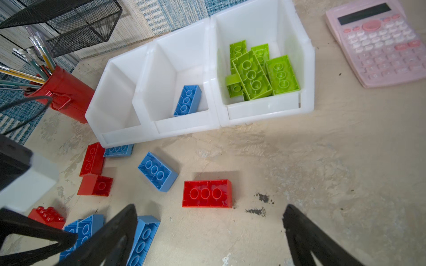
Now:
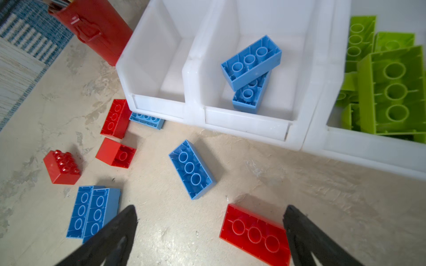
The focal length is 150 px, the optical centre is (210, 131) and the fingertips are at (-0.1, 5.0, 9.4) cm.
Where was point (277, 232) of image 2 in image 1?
[218, 184]
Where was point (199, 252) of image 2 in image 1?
[175, 233]
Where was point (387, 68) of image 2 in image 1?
[243, 65]
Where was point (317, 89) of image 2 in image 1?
[208, 86]
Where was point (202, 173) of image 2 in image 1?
[164, 170]
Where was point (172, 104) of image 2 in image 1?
[133, 129]
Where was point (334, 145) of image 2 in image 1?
[234, 115]
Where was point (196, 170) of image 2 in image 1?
[159, 169]
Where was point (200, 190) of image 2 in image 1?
[164, 181]
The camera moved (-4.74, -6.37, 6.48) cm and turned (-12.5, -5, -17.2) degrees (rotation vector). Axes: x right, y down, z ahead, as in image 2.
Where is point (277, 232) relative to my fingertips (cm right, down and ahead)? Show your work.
Match in image 1: (218, 184)
Lens distortion: small
Without the rotation = (218, 184) rotated by (12.5, 5, 17.2) degrees = (220, 152)
Parallax in y = 152 − 232 = -80 px
Pixels from centre = 152 − 131 = 21 px
Depth = (focal length × move down − pixels from centre × move ahead) / parallax = (150 × (-6.37) − 21 × 6.48) / (-80) = (-955.5 − 136.08) / (-80) = -1091.58 / (-80) = 13.6 cm
Right of the camera ≈ 6.1 cm
Down from the camera ≈ 8.6 cm
Offset = (right, down, depth) − fingertips = (6.1, 8.6, 13.6) − (-0.1, 5.0, 9.4) = (6.2, 3.6, 4.2) cm
Between the fingers? no
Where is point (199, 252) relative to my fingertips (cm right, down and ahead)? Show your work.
Match in image 1: (175, 233)
Lens distortion: small
Without the rotation = (175, 233) rotated by (12.5, 5, 17.2) degrees = (171, 179)
Parallax in y = 179 − 252 = -73 px
Pixels from centre = 179 − 131 = 48 px
Depth = (focal length × move down − pixels from centre × move ahead) / parallax = (150 × (-6.37) − 48 × 6.48) / (-73) = (-955.5 − 311.04) / (-73) = -1266.54 / (-73) = 17.3 cm
Right of the camera ≈ -1.3 cm
Down from the camera ≈ 13.1 cm
Offset = (right, down, depth) − fingertips = (-1.3, 13.1, 17.3) − (-0.1, 5.0, 9.4) = (-1.2, 8.1, 7.9) cm
Between the fingers? no
